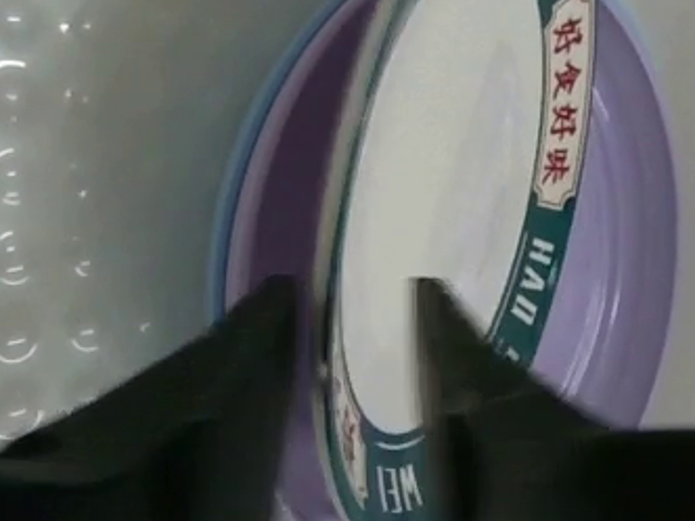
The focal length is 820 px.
Q1. Hit the purple plate located at x=626, y=256 sideways toward the nearest side edge of the frame. Which way is that, left or right?
A1. Right.

Q2. Someone directly behind the camera, looking where it looks, wants to face the tilted teal-rimmed plate located at x=455, y=172. Should they turn right or left?
A2. Right.

Q3. If the arm reached for the image centre instead of the purple plate located at x=626, y=256, which way would it be off from the purple plate located at x=626, y=256, right or left?
A3. Left.

